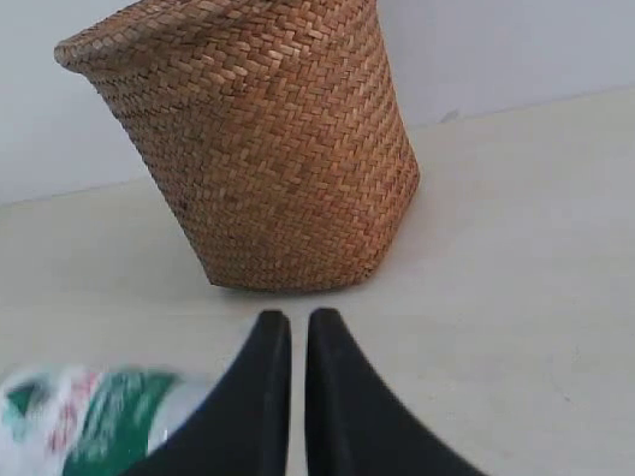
> Which has more distance from the camera: the wicker basket @ [267, 136] or pixel [309, 424]?
a: the wicker basket @ [267, 136]
b: pixel [309, 424]
a
> which one closer to camera, pixel [114, 315] or pixel [34, 155]?
a: pixel [114, 315]
b: pixel [34, 155]
a
> How far does the camera sit from pixel [53, 323]?
a: 36.9 centimeters
b: 22.8 centimeters
c: 96.8 centimeters
d: 59.8 centimeters
d
> Going by depth from the camera, is pixel [604, 390] the nearer one relative to pixel [616, 197]?
a: No
b: Yes
b
> what depth is pixel [623, 313] at
a: 16.0 centimeters
b: 34.1 centimeters
b
> If I drew a straight line from the wicker basket @ [267, 136] to pixel [616, 197], how long would it be?
a: 24.7 centimeters
b: 39.4 centimeters
a
